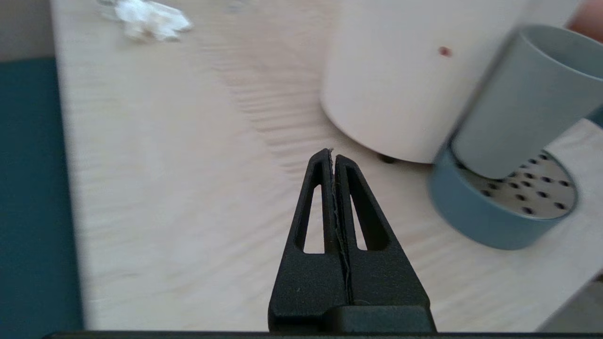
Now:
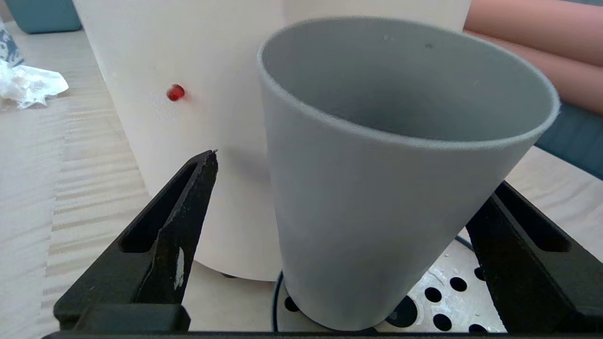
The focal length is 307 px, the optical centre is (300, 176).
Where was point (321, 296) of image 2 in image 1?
[500, 150]
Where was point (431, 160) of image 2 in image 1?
[600, 84]
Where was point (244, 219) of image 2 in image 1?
[433, 121]
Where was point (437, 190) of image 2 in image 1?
[593, 94]
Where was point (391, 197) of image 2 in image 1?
[576, 96]
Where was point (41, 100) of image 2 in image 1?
[173, 34]
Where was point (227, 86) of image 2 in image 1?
[470, 49]
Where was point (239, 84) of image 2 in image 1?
[476, 48]
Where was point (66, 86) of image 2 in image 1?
[186, 23]
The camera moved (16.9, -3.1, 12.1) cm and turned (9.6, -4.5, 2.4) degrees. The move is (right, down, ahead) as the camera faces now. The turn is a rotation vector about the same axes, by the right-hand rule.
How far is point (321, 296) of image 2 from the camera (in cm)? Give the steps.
In image 1: (500, 150)
Lens distortion: small
Corrected for the turn = (500, 150) rotated by (-9.6, 4.5, -2.4) degrees = (535, 192)
Parallax in x = 535 − 321 = 214 px
Pixels from centre = 535 − 300 = 235 px
Depth = (focal length × move right − pixels from centre × move ahead) ÷ parallax = (307 × 16.9 − 235 × 12.1) ÷ 214 = (5188.3 − 2843.5) ÷ 214 = 2344.8 ÷ 214 = 11.0 cm
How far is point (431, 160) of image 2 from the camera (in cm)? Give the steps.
In image 1: (600, 84)
Lens distortion: small
Corrected for the turn = (600, 84) rotated by (-9.6, 4.5, -2.4) degrees = (634, 119)
Parallax in x = 634 − 431 = 203 px
Pixels from centre = 634 − 300 = 334 px
Depth = (focal length × move right − pixels from centre × move ahead) ÷ parallax = (307 × 16.9 − 334 × 12.1) ÷ 203 = (5188.3 − 4041.4) ÷ 203 = 1146.9 ÷ 203 = 5.6 cm
